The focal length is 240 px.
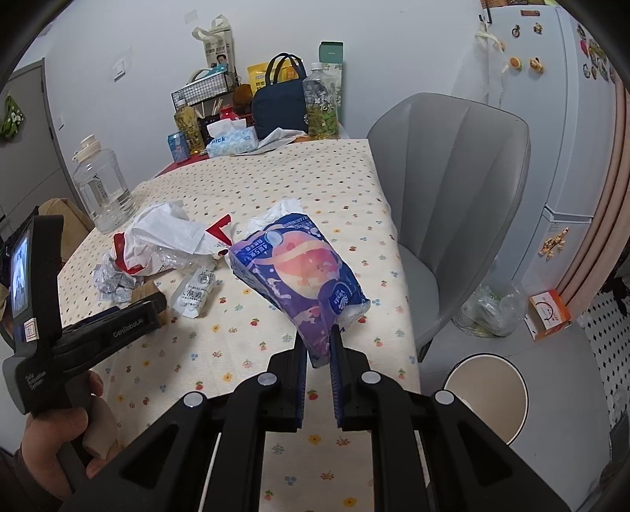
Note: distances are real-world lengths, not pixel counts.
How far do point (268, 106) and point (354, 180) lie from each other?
17.60 inches

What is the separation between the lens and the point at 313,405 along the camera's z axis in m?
0.145

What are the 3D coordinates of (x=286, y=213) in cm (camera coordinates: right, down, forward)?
(-3.6, -7.1, 29.8)

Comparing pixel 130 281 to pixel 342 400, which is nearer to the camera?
pixel 342 400

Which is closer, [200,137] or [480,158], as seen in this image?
[480,158]

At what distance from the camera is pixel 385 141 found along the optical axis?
1.920 ft

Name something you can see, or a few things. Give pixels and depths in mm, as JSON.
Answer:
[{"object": "tabletop", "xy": [244, 347], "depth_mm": 183}]

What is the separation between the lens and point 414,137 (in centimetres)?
54.2

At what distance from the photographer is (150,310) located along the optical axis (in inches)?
5.97

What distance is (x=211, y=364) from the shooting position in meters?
0.173

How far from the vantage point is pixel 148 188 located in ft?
1.833

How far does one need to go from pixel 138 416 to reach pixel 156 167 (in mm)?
1311

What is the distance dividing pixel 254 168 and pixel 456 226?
47.9 cm

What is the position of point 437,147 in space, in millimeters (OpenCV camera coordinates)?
(312, -313, 502)

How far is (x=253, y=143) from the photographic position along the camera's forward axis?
0.580m

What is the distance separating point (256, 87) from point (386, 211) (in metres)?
0.751

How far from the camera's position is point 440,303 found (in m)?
0.529
